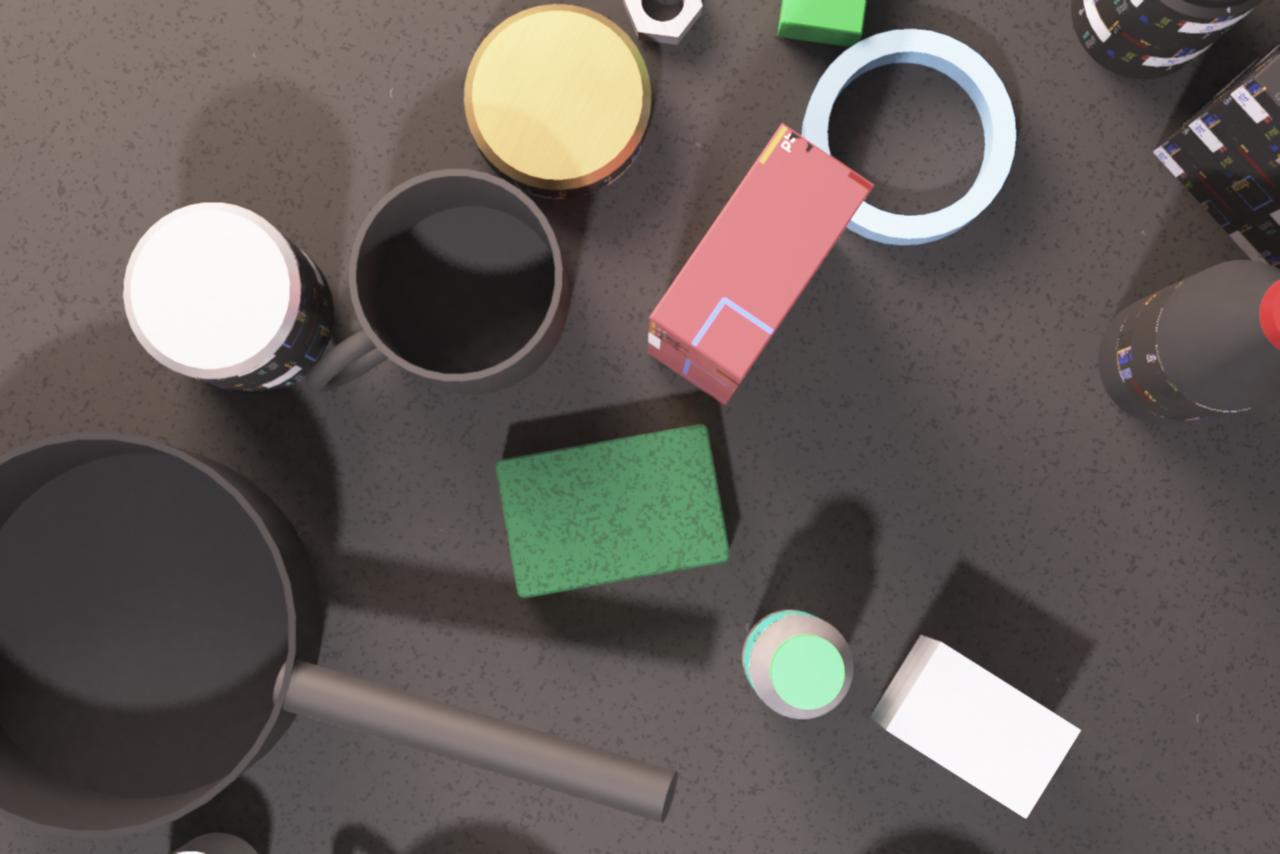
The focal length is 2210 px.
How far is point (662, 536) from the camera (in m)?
0.99
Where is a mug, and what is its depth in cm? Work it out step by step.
Location: (452, 287)
Edges: (436, 387), (439, 170)
Size in the image = √((439 - 436)² + (387 - 170)²) = 217 px
Actual size ≈ 9.3 cm
Distance from the camera = focal length × actual size / size in the image = 2210 × 9.3 / 217 = 94.7 cm
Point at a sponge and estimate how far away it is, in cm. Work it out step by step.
Location: (612, 511)
Edges: (507, 529), (718, 492)
Size in the image = √((718 - 507)² + (529 - 492)²) = 214 px
Actual size ≈ 9.6 cm
Distance from the camera = focal length × actual size / size in the image = 2210 × 9.6 / 214 = 99.1 cm
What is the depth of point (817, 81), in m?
1.03
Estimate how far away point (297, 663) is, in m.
0.93
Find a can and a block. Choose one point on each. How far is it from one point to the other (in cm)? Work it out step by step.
Can: pixel (228, 299), depth ≈ 91.7 cm
Block: pixel (974, 724), depth ≈ 95.0 cm
Difference in the image plane ≈ 36.4 cm
Depth difference = 95.0 - 91.7 = 3.3 cm
Distance = √(difference in the image plane² + depth difference²) = √(36.4² + 3.3²) = 36.5 cm
